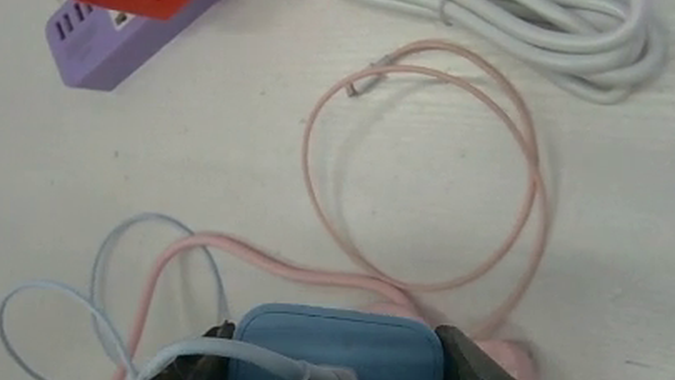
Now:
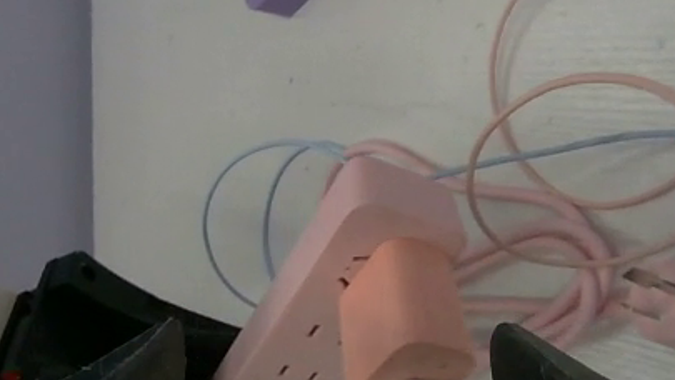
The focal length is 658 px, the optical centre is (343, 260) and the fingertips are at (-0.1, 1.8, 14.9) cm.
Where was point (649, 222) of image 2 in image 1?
[462, 304]
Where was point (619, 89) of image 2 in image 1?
[430, 191]
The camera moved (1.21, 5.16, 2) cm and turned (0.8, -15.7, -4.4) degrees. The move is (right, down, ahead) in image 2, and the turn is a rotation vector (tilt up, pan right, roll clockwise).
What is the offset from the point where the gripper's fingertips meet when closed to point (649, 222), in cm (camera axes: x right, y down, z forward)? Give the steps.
Match in image 1: (462, 304)
Lens distortion: small
Corrected for the turn = (462, 304) rotated by (-0.8, 15.7, 4.4) degrees = (659, 335)
Disparity in y = 335 - 222 = 113 px
Pixels from centre = 335 - 260 = 75 px
Depth = (focal length × move down - pixels from centre × move ahead) / disparity = (658 × 5.16 - 75 × 2) / 113 = (3395.28 - 150) / 113 = 3245.28 / 113 = 28.7 cm
Right of the camera = (x - centre x) × depth / focal length = (649 - 343) × 28.7 / 658 = 13.3 cm
Down from the camera = (y - centre y) × depth / focal length = (222 - 260) × 28.7 / 658 = -1.7 cm
Offset = (right, down, depth) - fingertips = (13.3, -1.7, 28.7) - (-0.1, 1.8, 14.9) = (13.4, -3.5, 13.8) cm
Would the fingertips close on that exact spot? no
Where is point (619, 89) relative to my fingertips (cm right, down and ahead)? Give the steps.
Match in image 1: (430, 191)
Lens distortion: small
Corrected for the turn = (430, 191) rotated by (-0.8, 15.7, 4.4) degrees = (630, 210)
Disparity in y = 210 - 89 = 121 px
Pixels from centre = 210 - 260 = -50 px
Depth = (focal length × move down - pixels from centre × move ahead) / disparity = (658 × 5.16 - (-50) × 2) / 121 = (3395.28 - (-100)) / 121 = 3495.28 / 121 = 28.9 cm
Right of the camera = (x - centre x) × depth / focal length = (619 - 343) × 28.9 / 658 = 12.1 cm
Down from the camera = (y - centre y) × depth / focal length = (89 - 260) × 28.9 / 658 = -7.5 cm
Offset = (right, down, depth) - fingertips = (12.1, -7.5, 28.9) - (-0.1, 1.8, 14.9) = (12.2, -9.3, 14.0) cm
Would the fingertips close on that exact spot? no
